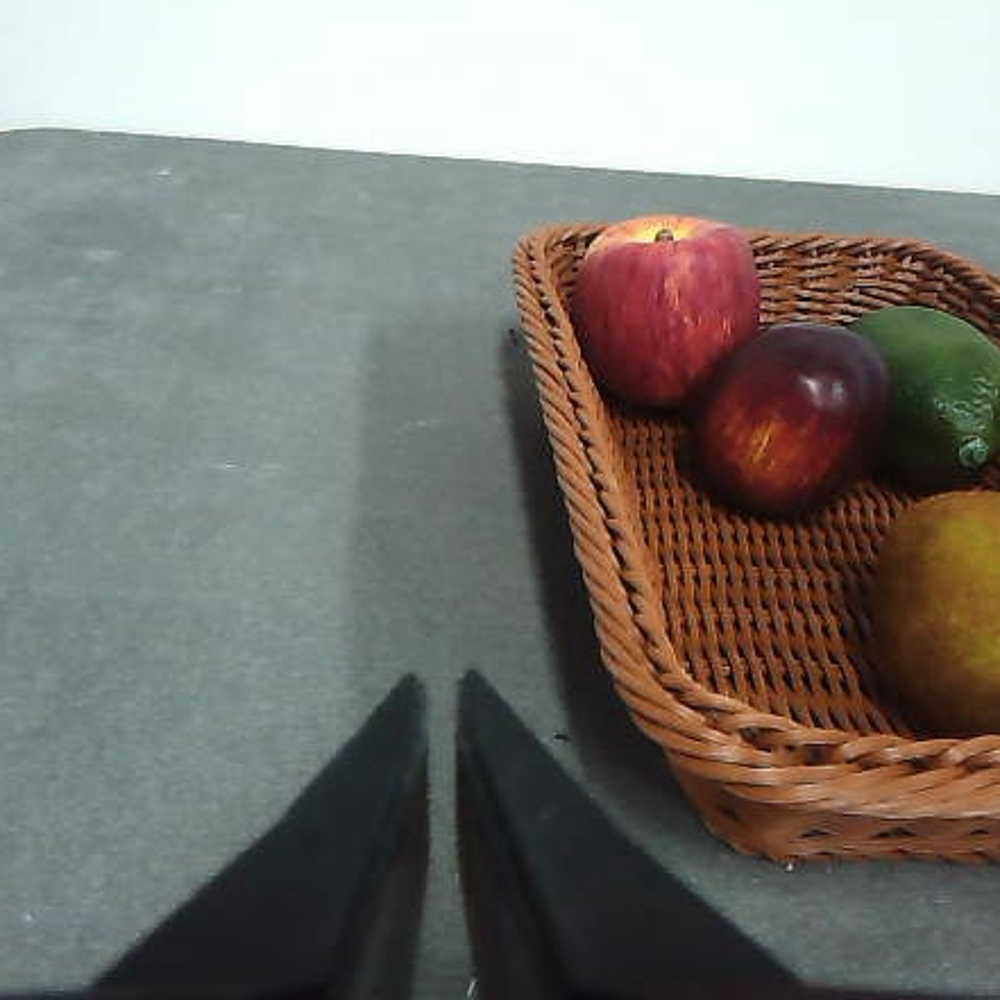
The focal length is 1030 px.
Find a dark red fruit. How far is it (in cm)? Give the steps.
Position in the image: (783, 418)
Opposite edges: (778, 516), (802, 322)
Apparent size = sqrt((802 - 778)^2 + (516 - 322)^2) = 195 px
Physical size: about 6.4 cm
Depth = focal length * physical size / apparent size = 1030 * 6.4 / 195 = 33.8 cm
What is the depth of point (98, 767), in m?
0.254
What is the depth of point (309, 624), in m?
0.303
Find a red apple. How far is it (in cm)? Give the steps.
Position in the image: (665, 309)
Opposite edges: (665, 216), (665, 407)
Apparent size = 407 - 216 = 191 px
Physical size: about 7.2 cm
Depth = focal length * physical size / apparent size = 1030 * 7.2 / 191 = 38.8 cm
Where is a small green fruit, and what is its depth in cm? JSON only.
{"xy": [939, 393], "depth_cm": 34.3}
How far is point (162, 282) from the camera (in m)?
0.500
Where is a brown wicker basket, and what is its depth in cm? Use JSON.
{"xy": [651, 592], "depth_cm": 22.9}
